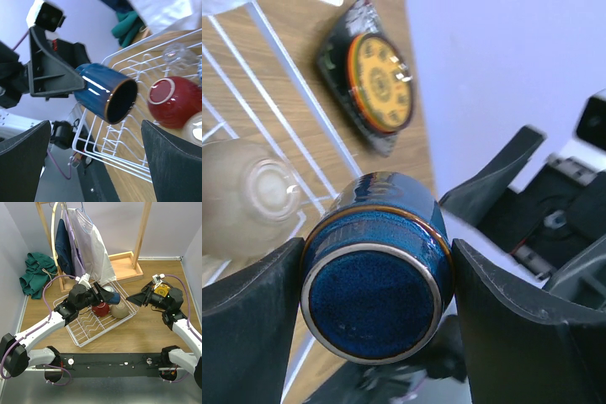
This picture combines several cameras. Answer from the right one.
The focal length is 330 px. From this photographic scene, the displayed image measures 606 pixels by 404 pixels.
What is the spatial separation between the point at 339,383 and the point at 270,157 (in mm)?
327

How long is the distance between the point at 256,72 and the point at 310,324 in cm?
33.9

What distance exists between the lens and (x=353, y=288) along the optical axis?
11.2 centimetres

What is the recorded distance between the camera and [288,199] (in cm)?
28.8

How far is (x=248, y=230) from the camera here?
26.1cm

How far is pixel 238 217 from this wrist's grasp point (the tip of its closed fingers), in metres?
0.16

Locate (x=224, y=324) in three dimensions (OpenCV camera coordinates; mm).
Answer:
(-41, 28, 73)

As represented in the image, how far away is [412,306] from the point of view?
0.11 metres

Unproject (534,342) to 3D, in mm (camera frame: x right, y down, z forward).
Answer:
(24, 26, 61)

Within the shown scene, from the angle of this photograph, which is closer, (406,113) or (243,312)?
(243,312)

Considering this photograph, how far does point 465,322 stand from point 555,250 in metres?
0.18

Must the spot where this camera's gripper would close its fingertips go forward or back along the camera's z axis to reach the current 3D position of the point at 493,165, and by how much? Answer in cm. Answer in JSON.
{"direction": "forward", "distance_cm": 11.9}

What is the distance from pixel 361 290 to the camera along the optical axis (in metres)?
0.11

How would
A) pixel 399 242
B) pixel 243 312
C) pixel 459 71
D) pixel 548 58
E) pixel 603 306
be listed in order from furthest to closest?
pixel 459 71 → pixel 548 58 → pixel 603 306 → pixel 399 242 → pixel 243 312

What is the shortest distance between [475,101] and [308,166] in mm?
431

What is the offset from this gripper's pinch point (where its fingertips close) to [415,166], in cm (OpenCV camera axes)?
(3.4, -9.3, 52.5)

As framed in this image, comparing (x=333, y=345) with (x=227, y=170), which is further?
(x=227, y=170)

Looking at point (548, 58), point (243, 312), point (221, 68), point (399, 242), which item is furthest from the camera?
point (548, 58)

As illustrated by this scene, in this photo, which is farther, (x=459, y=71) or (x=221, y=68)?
(x=459, y=71)

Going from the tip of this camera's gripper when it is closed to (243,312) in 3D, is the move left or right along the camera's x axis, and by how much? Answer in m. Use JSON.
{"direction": "left", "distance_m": 0.030}

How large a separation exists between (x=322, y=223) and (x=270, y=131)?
0.29m

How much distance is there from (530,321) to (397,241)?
2.17 inches

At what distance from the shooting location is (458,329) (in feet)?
1.61

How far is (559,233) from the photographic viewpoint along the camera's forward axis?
10.73 inches

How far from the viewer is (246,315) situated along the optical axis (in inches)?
3.30

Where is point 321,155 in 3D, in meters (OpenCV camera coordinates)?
(-0.112, -0.062, 0.443)

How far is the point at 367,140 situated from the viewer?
49.5 centimetres
